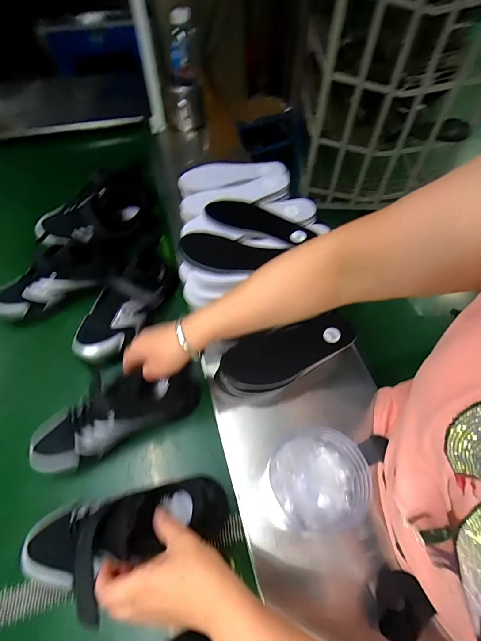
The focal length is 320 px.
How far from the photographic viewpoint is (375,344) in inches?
19.43

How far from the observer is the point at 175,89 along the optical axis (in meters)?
0.816

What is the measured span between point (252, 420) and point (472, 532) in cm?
31.2

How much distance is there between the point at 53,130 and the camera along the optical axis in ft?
3.279

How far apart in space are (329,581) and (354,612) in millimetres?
48

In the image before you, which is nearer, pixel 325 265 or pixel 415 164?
pixel 325 265

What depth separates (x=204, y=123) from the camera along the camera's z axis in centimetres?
90.0

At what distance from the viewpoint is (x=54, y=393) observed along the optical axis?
49.3 cm

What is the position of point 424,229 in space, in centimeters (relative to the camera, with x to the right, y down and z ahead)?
(13.8, -6.9, 24.3)

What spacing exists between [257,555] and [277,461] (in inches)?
5.93

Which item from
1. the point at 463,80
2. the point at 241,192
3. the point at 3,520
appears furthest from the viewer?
the point at 463,80

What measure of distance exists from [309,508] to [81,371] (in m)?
0.383

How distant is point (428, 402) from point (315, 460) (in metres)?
0.199

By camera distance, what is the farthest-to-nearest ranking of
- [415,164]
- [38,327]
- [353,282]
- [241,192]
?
[415,164], [241,192], [38,327], [353,282]

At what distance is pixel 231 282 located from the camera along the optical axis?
1.646 ft

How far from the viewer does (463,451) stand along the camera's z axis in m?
0.194

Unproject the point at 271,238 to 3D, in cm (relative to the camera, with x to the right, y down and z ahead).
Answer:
(5.1, -13.4, 53.2)

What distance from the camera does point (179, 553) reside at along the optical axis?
0.282 metres

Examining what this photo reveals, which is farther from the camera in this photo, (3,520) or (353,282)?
(3,520)

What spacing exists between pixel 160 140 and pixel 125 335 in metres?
0.687

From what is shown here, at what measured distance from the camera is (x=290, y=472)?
0.385 metres

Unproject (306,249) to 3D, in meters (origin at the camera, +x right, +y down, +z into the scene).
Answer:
(0.065, -0.070, 0.320)

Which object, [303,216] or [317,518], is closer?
[317,518]
